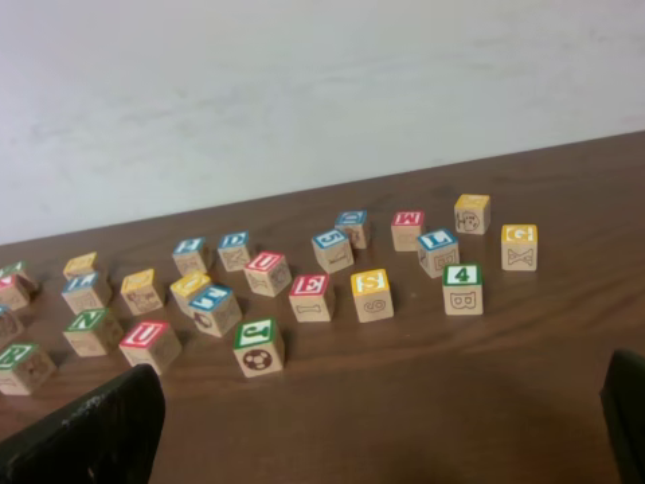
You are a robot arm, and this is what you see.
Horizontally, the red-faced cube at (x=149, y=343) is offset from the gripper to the left.
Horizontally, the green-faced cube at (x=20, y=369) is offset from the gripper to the left.
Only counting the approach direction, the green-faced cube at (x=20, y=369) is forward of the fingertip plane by 20.1 cm.
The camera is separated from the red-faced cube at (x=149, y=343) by 34.3 cm.
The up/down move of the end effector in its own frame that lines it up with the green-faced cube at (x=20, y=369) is 16.9 cm down.
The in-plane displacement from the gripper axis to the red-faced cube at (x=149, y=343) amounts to 17.8 cm left and 14.6 cm down.
